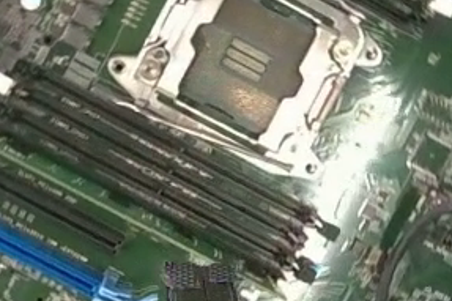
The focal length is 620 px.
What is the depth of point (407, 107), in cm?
27.4
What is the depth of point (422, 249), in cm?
27.5
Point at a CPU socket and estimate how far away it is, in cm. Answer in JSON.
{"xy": [244, 62], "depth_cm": 27.0}
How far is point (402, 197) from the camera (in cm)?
27.5
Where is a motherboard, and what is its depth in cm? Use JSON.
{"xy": [181, 46], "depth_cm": 26.3}
